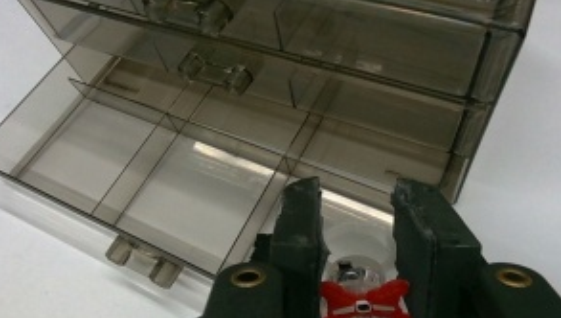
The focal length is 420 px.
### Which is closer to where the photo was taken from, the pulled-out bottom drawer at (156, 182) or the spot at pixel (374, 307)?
The spot at pixel (374, 307).

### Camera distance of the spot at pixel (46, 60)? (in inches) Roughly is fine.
Roughly 12 in.

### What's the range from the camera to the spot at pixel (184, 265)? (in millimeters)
Roughly 169 mm.

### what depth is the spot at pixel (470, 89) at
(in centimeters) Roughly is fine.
Roughly 13 cm.

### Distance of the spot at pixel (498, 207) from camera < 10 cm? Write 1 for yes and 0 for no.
0

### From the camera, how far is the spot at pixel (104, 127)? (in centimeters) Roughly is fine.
Roughly 26 cm.

